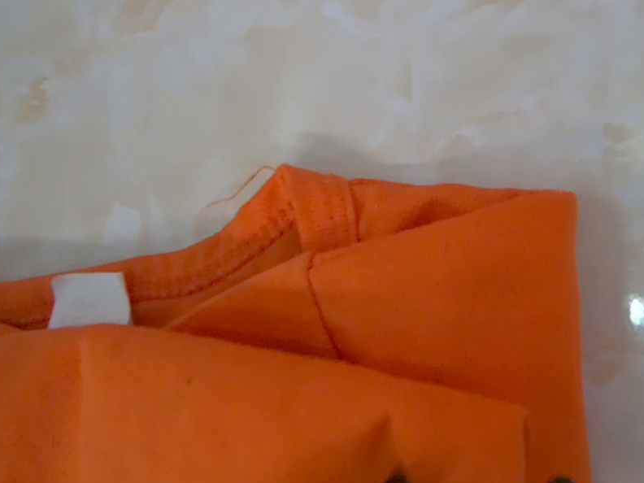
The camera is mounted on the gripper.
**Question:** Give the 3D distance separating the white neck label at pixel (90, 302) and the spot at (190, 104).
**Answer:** 6.1 cm

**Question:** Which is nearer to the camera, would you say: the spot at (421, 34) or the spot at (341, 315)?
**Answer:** the spot at (341, 315)

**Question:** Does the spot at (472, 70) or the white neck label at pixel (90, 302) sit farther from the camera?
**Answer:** the white neck label at pixel (90, 302)

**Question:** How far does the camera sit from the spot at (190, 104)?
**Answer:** 18.6 cm

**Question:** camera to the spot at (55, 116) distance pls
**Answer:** 21.0 cm

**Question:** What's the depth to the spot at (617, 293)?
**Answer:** 11.9 cm

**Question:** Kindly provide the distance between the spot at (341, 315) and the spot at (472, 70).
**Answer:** 7.2 cm

